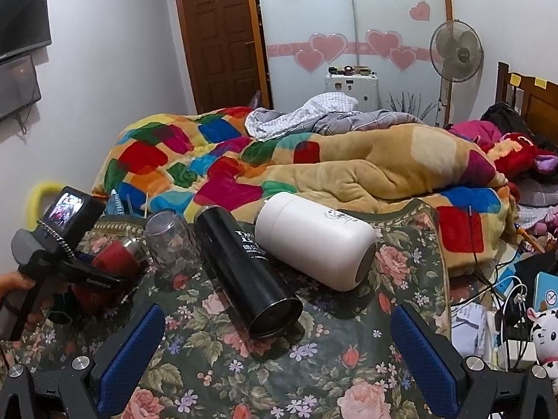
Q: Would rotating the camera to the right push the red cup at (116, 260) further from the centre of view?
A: yes
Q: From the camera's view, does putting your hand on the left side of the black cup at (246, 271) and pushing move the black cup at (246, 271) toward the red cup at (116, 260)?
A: no
